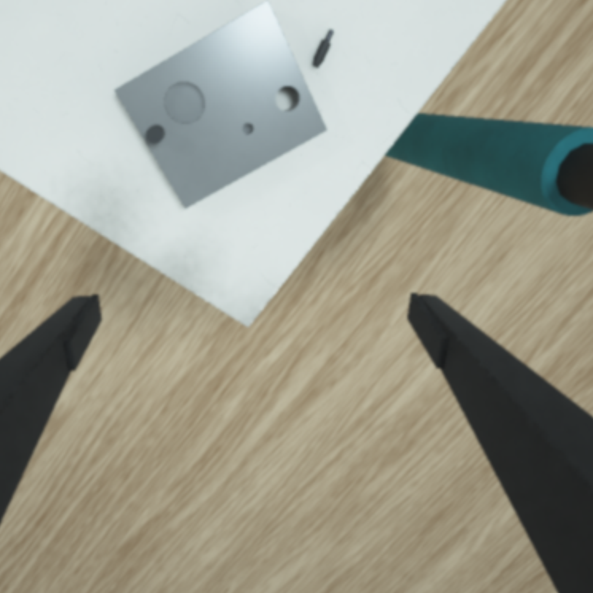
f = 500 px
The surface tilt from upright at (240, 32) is 90°.
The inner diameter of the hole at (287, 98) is 2.2 centimetres.
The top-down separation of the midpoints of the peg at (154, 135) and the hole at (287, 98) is 11.9 centimetres.
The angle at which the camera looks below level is 65°.
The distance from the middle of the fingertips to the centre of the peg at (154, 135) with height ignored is 5.6 centimetres.
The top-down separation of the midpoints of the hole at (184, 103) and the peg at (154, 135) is 3.6 centimetres.
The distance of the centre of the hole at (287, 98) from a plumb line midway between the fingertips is 8.1 centimetres.
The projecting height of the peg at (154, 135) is 2.5 centimetres.
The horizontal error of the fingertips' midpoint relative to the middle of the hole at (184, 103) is 5.3 centimetres.
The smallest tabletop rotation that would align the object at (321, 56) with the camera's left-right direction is 64°.
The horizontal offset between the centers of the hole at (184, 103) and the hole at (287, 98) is 9.1 centimetres.
